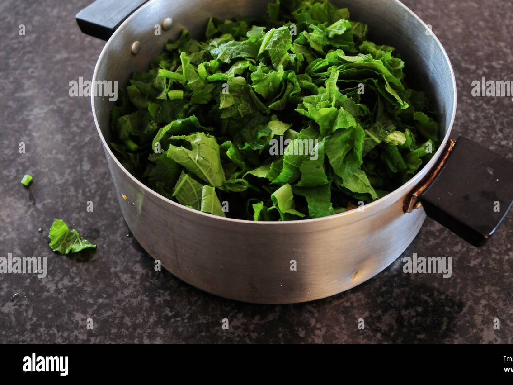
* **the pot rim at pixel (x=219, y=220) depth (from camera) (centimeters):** 52.6
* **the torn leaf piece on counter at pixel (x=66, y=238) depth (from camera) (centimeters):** 63.6
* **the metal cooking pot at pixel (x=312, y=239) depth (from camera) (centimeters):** 54.0
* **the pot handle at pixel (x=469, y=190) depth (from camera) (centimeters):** 55.2
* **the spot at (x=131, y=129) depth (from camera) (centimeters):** 63.4
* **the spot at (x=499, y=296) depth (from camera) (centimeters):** 61.7
